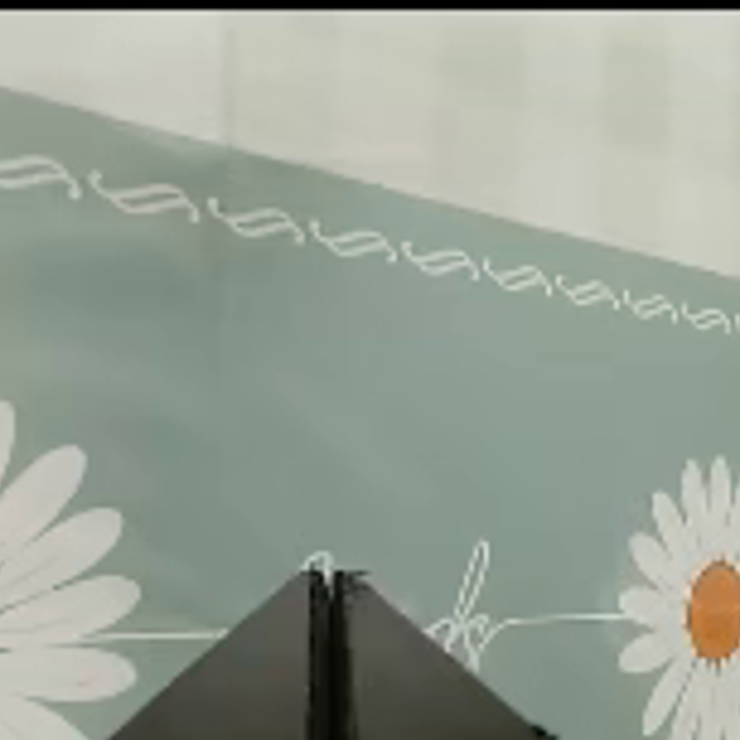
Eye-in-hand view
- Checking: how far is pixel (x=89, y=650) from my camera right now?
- 29.0 centimeters
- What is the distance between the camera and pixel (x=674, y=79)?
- 44.7 centimeters
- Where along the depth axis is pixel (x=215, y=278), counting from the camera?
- 31.9 centimeters
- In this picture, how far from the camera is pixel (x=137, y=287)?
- 30.4 centimeters
